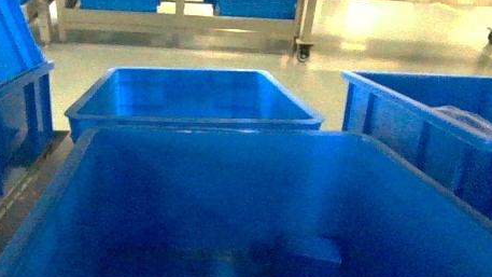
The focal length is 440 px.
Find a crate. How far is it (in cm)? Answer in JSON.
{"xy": [139, 96], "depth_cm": 92.7}
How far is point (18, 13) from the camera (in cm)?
80.1
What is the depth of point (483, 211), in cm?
52.3
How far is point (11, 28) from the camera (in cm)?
74.7
